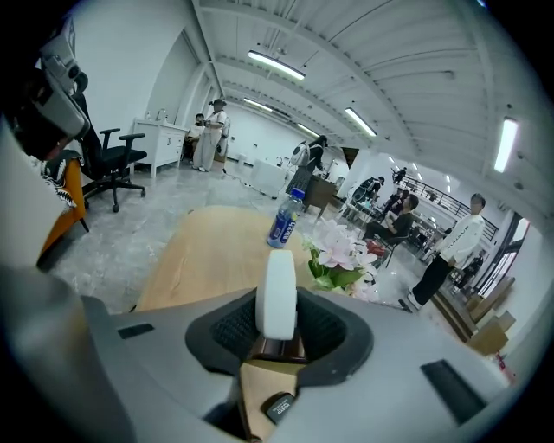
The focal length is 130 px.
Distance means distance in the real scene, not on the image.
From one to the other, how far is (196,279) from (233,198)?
1.778 metres

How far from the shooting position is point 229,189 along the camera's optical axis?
2.194 metres

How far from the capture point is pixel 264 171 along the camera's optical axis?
337.0cm

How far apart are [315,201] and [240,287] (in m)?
2.466

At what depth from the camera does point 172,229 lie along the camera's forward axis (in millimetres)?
884

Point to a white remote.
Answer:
(280, 291)

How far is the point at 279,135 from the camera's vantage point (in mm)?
5047

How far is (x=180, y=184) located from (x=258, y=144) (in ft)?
15.031

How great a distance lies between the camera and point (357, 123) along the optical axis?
3.064 m

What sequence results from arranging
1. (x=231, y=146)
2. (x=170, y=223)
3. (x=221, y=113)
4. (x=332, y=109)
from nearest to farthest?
(x=170, y=223)
(x=221, y=113)
(x=332, y=109)
(x=231, y=146)

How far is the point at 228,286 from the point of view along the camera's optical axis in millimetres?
262

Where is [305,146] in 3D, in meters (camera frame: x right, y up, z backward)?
(0.495, 1.429, -2.232)

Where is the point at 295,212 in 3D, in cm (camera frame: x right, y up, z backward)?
(5.2, 3.1, -39.7)

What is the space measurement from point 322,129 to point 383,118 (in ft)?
9.201

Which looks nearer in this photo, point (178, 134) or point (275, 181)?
point (178, 134)

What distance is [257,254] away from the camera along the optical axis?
1.277 feet

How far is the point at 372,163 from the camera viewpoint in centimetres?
372.5

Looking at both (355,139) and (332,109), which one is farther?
(355,139)
